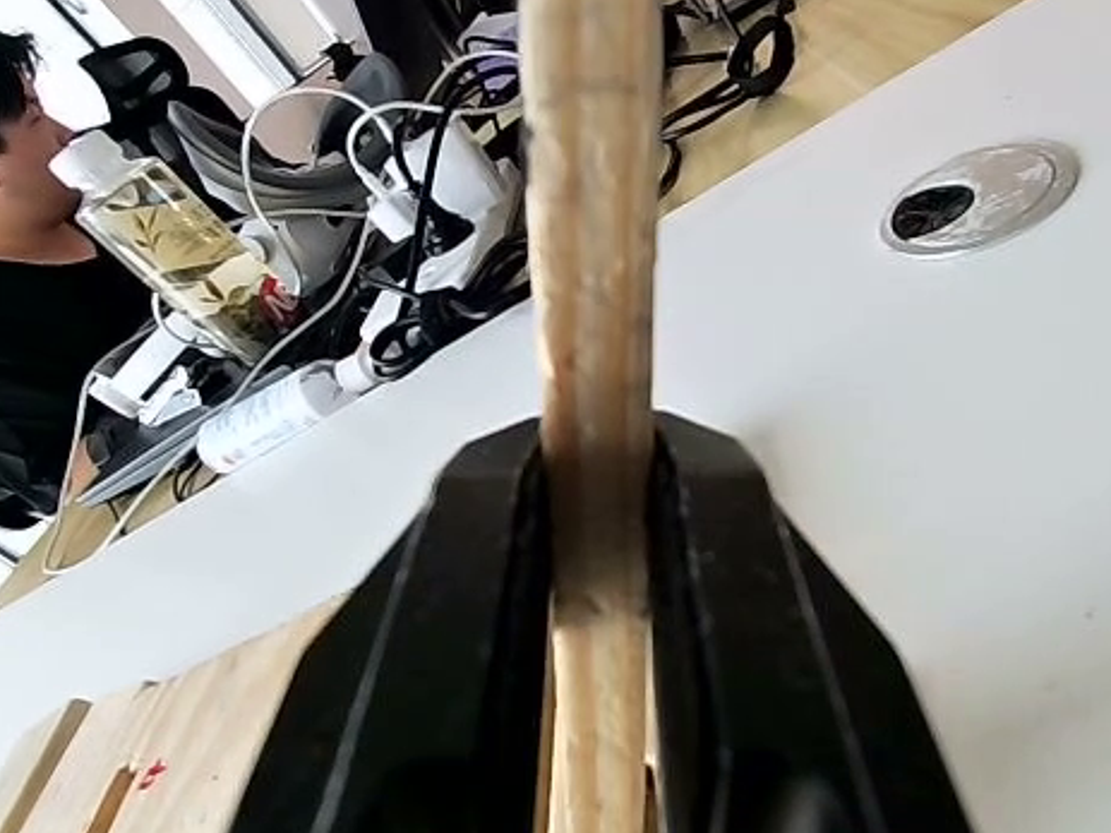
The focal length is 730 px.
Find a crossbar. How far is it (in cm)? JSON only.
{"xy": [589, 248], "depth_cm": 7.6}
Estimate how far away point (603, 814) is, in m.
0.10
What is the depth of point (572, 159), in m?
0.07
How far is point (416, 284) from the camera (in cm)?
46.5
